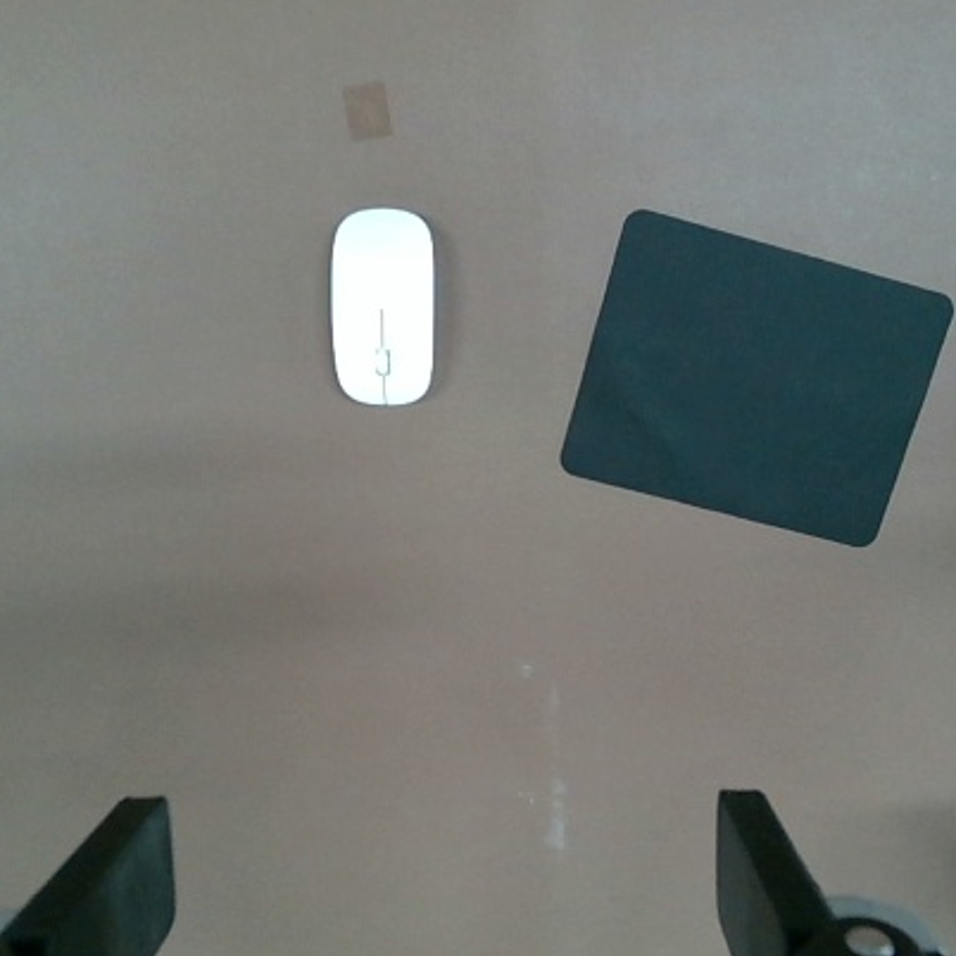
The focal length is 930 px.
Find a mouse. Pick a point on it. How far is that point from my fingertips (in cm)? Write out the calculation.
Where the fingertips would meet: at (449, 810), depth: about 16.4 cm
Mouse: at (386, 250), depth: about 52.5 cm
Ahead = object depth - fingertip depth = 52.5 - 16.4 = 36.1 cm
Right of the fingertips: about -5.8 cm
Down from the fingertips: about -18.3 cm
Straight-line distance = sqrt(ahead^2 + right^2 + down^2) = sqrt(36.1^2 + (-5.8)^2 + (-18.3)^2) = 40.9 cm
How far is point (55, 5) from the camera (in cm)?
51.1
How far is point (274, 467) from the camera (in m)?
0.564
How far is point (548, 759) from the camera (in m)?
0.605
